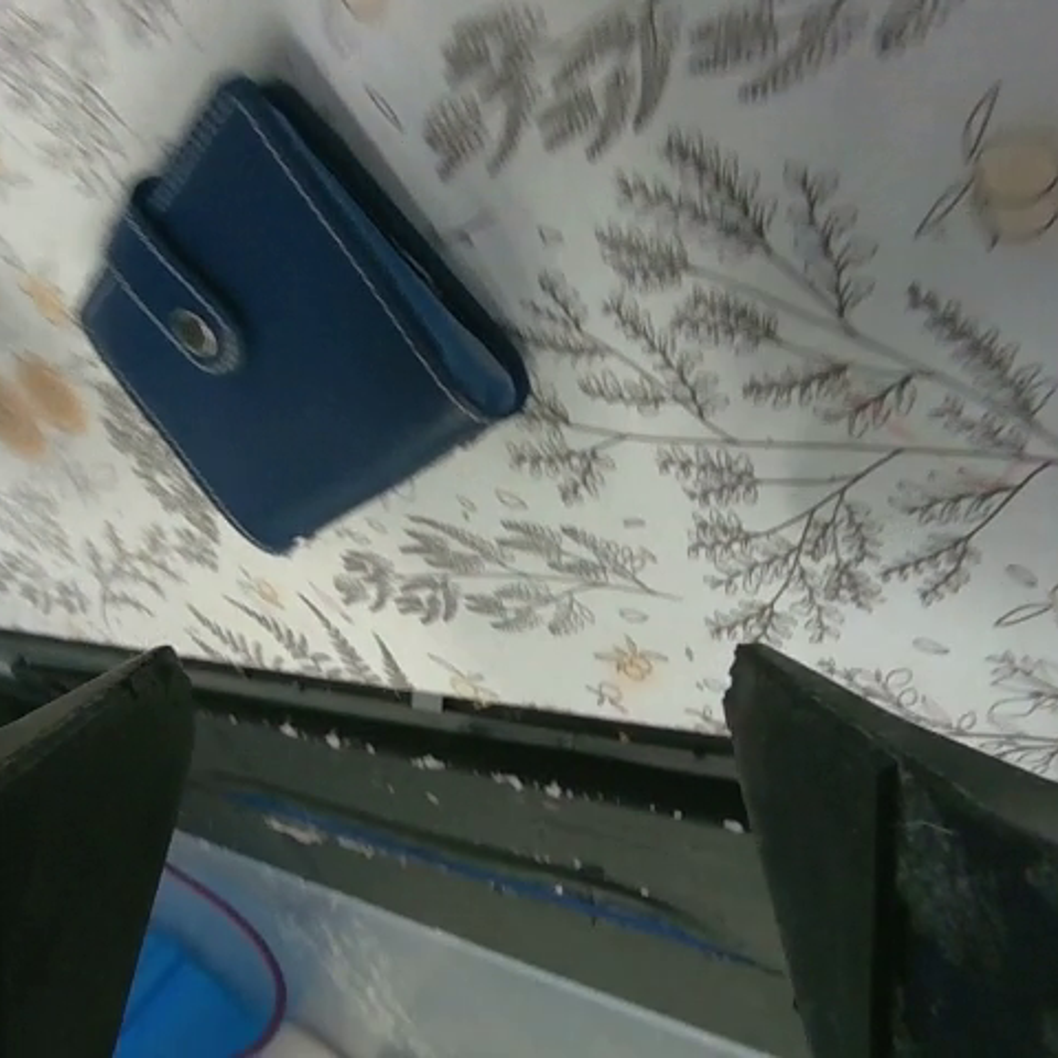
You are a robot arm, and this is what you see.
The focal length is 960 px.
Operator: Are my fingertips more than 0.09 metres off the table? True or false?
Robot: false
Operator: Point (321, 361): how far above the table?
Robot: roughly 0.018 metres
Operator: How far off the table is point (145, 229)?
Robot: roughly 0.018 metres
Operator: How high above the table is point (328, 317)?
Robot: roughly 0.018 metres
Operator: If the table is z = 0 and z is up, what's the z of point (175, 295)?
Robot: roughly 0.020 metres
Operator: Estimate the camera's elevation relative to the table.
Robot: roughly 0.131 metres
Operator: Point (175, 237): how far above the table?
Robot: roughly 0.018 metres
